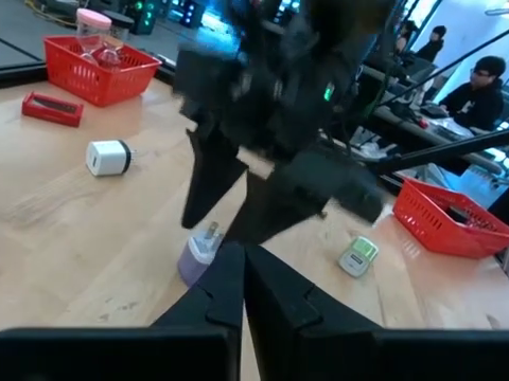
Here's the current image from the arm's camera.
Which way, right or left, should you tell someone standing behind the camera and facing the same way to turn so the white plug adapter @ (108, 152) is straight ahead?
left

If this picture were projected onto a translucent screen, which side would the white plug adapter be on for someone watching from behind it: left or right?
right

